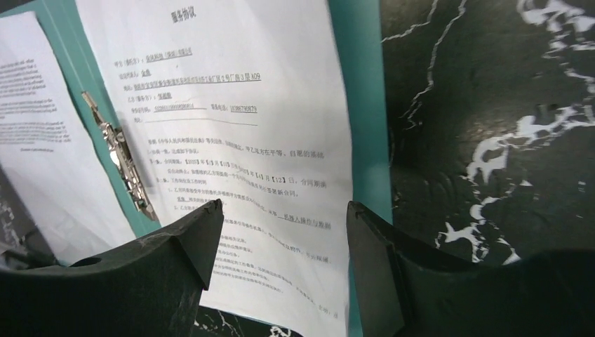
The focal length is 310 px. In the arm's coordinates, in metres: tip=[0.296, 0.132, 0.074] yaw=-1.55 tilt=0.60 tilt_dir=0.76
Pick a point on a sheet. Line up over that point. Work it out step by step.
Sheet: at (52, 168)
Going straight down, the gripper lands at: (318, 168)
Error right in the picture ~ -0.316 m
Error up in the picture ~ -0.061 m
Picture right, in the arm's axes = (cos(yaw), sin(yaw)) = (cos(-1.55), sin(-1.55)) = (0.021, -1.000)
Picture up, in the arm's axes = (-sin(yaw), cos(yaw)) = (1.000, 0.021)
Move = error right * picture right + error up * picture up = -0.316 * (0.021, -1.000) + (-0.061) * (1.000, 0.021) = (-0.068, 0.315) m
New position = tip + move = (0.296, 0.132) + (-0.068, 0.315) = (0.228, 0.447) m
Length of the move = sqrt((-0.068)**2 + 0.315**2) = 0.322 m
Lined up to begin with (within 0.02 m)? 0.322 >= 0.02, so no
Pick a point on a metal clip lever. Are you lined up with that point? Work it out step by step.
Metal clip lever: at (112, 133)
Going straight down, the gripper lands at: (318, 168)
Error right in the picture ~ -0.180 m
Error up in the picture ~ 0.001 m
Picture right, in the arm's axes = (cos(yaw), sin(yaw)) = (cos(-1.55), sin(-1.55)) = (0.021, -1.000)
Picture up, in the arm's axes = (-sin(yaw), cos(yaw)) = (1.000, 0.021)
Move = error right * picture right + error up * picture up = -0.180 * (0.021, -1.000) + 0.001 * (1.000, 0.021) = (-0.003, 0.180) m
New position = tip + move = (0.296, 0.132) + (-0.003, 0.180) = (0.293, 0.312) m
Length of the move = sqrt((-0.003)**2 + 0.180**2) = 0.180 m
Lined up (within 0.02 m)? 0.180 >= 0.02, so no
